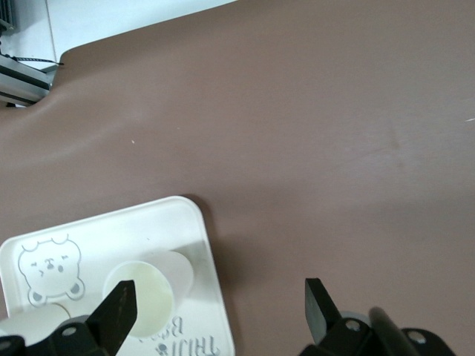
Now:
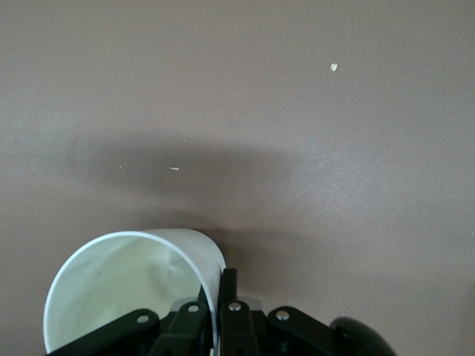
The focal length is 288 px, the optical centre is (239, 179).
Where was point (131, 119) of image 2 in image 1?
[425, 102]
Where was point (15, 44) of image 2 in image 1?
[328, 91]
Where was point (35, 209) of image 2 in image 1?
[384, 183]
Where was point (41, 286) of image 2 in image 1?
[410, 230]
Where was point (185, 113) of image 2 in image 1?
[461, 83]
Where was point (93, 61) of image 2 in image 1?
[382, 79]
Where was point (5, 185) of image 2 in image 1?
[357, 177]
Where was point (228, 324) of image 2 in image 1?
on the gripper
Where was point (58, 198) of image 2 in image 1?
[397, 170]
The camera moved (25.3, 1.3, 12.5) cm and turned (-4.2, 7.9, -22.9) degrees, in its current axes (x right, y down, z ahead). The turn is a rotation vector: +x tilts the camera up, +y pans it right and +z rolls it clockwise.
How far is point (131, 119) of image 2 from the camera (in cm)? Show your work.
In image 1: (425, 102)
Lens distortion: small
Corrected for the turn = (425, 102) rotated by (4.2, -7.9, 22.9) degrees = (393, 153)
Parallax in x = 393 - 131 = 262 px
Pixels from centre = 393 - 239 = 154 px
Depth = (focal length * move right - pixels from centre * move ahead) / parallax = (288 * 25.3 - 154 * 12.5) / 262 = (7286.4 - 1925) / 262 = 5361.4 / 262 = 20.5 cm
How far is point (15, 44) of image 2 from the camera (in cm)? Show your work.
In image 1: (328, 91)
Lens distortion: small
Corrected for the turn = (328, 91) rotated by (4.2, -7.9, 22.9) degrees = (319, 105)
Parallax in x = 319 - 15 = 304 px
Pixels from centre = 319 - 239 = 80 px
Depth = (focal length * move right - pixels from centre * move ahead) / parallax = (288 * 25.3 - 80 * 12.5) / 304 = (7286.4 - 1000) / 304 = 6286.4 / 304 = 20.7 cm
